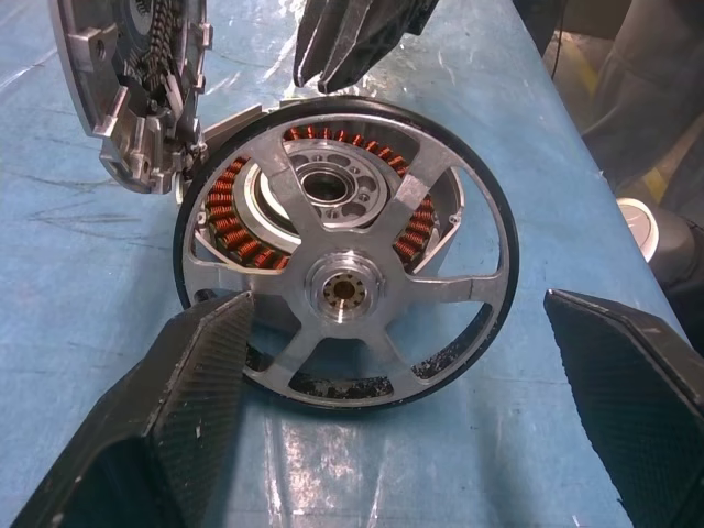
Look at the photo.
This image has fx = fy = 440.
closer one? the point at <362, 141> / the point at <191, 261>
In the depth comparison of the point at <362, 141> and the point at <191, 261>, the closer one is the point at <191, 261>.
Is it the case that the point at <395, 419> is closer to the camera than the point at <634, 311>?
nope
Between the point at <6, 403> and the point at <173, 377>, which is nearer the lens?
Between the point at <173, 377> and the point at <6, 403>, the lens is nearest to the point at <173, 377>.
